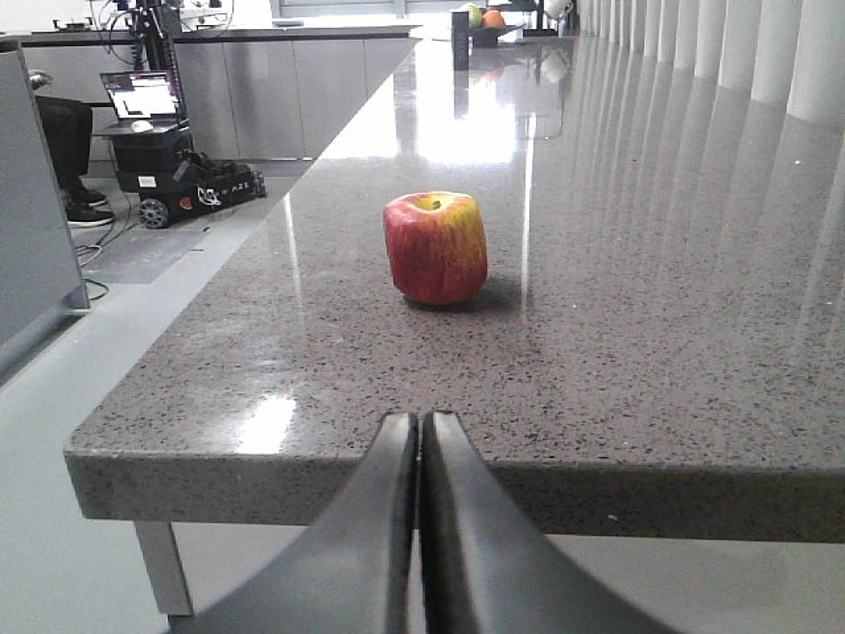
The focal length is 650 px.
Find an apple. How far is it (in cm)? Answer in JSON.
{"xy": [436, 248], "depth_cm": 38.8}
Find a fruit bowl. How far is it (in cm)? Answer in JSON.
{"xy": [482, 20], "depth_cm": 223.5}
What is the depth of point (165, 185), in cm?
329.1
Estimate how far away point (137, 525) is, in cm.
31.2
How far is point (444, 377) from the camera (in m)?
0.336
